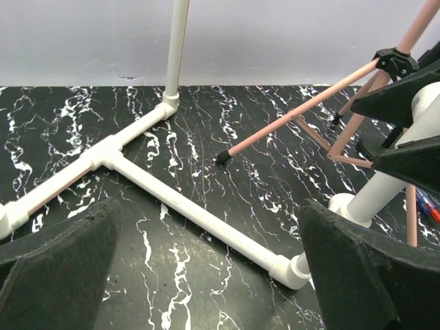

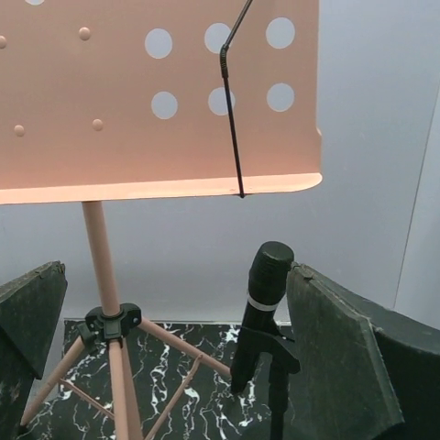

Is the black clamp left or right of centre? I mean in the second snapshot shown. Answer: Left
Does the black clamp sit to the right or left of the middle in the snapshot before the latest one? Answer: Right
